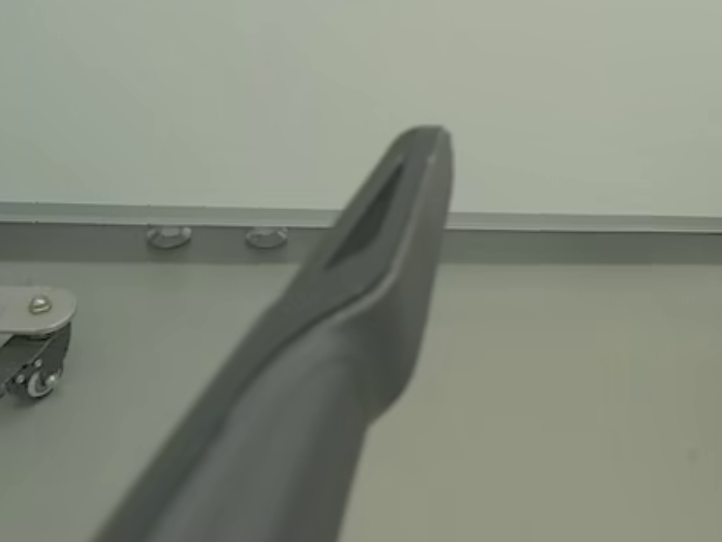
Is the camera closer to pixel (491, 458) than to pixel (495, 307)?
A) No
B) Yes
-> B
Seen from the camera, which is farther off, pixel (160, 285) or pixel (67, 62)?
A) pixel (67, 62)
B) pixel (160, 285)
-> B
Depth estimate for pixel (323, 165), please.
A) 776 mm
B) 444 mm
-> A
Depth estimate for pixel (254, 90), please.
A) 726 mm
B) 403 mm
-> A
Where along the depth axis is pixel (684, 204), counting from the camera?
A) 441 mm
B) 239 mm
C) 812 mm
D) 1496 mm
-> C
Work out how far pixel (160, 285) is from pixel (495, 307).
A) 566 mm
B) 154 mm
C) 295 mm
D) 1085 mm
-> C
